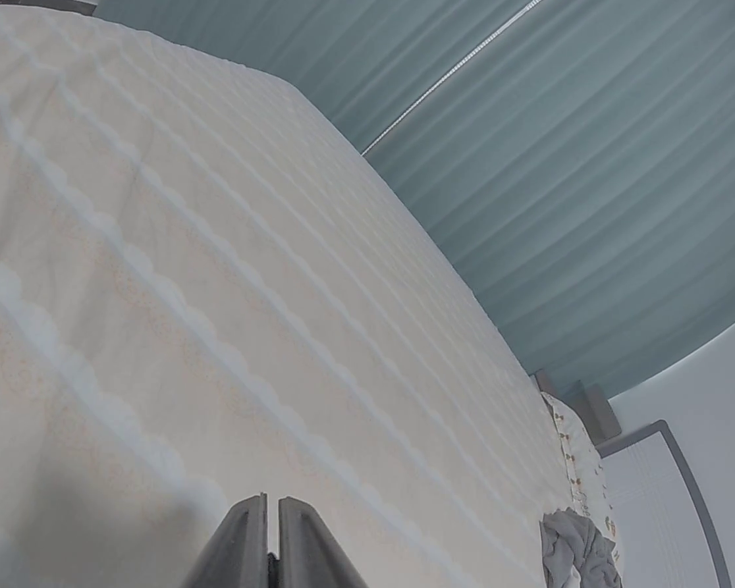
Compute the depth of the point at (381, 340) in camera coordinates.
About 39 centimetres
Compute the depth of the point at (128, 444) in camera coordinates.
About 12 centimetres
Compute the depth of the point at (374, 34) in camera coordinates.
About 120 centimetres
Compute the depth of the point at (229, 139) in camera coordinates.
About 39 centimetres
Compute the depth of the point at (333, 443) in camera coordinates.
About 23 centimetres
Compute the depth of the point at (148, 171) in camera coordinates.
About 23 centimetres
